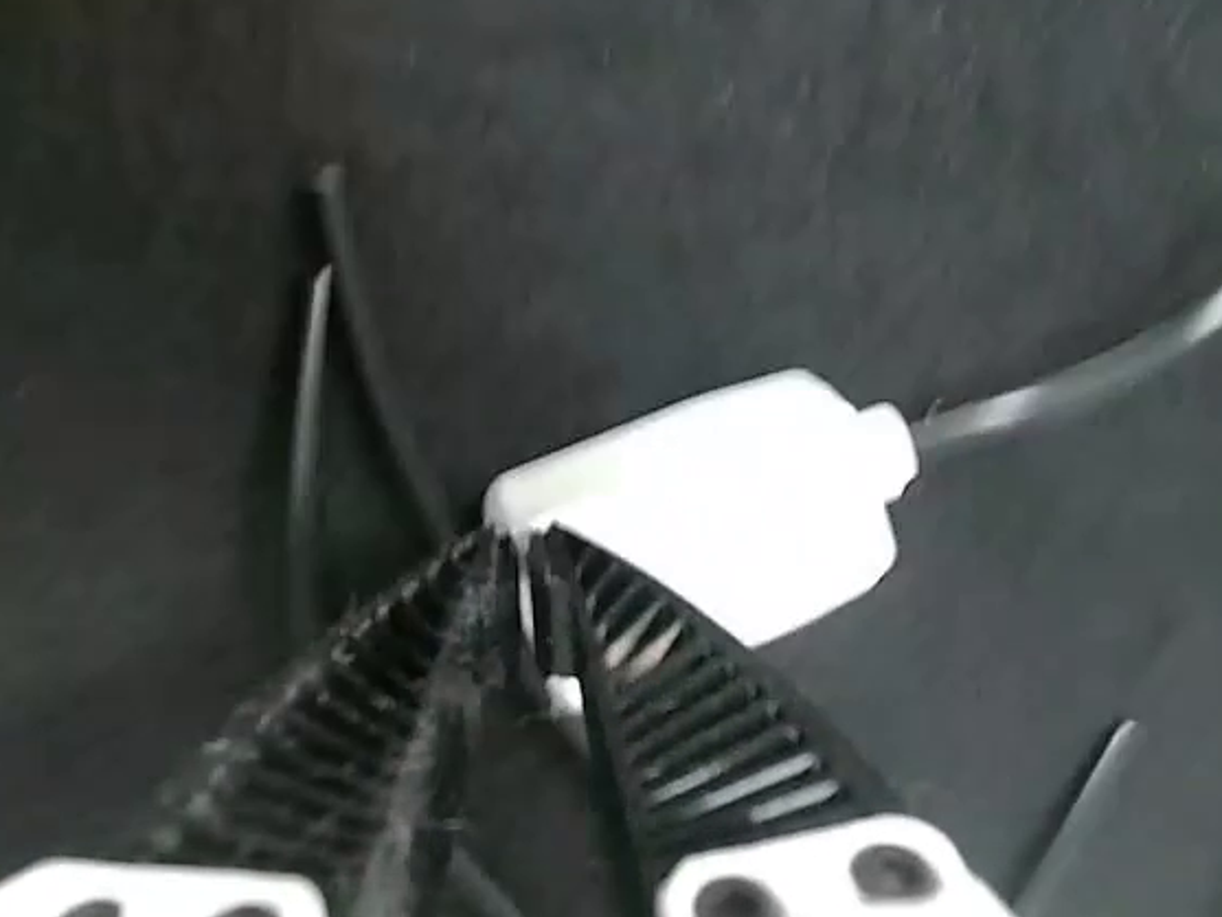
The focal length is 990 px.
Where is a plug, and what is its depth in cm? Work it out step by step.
Position in the image: (729, 496)
Edge pixels: (670, 407), (764, 641)
Apparent size = √((764 − 670)² + (641 − 407)²) = 252 px
Physical size ≈ 3.8 cm
Depth = focal length × physical size ÷ apparent size = 990 × 3.8 ÷ 252 = 14.9 cm
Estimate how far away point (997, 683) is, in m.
0.187
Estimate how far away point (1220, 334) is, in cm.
18.3
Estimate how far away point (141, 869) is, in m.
0.078
